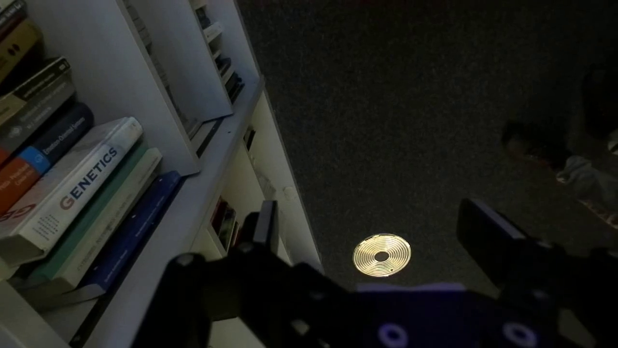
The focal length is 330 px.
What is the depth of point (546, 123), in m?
1.432
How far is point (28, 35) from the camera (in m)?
0.485
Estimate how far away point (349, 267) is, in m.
1.863
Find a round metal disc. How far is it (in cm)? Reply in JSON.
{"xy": [383, 243], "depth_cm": 177.6}
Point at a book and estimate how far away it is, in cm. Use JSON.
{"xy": [39, 156], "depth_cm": 45.9}
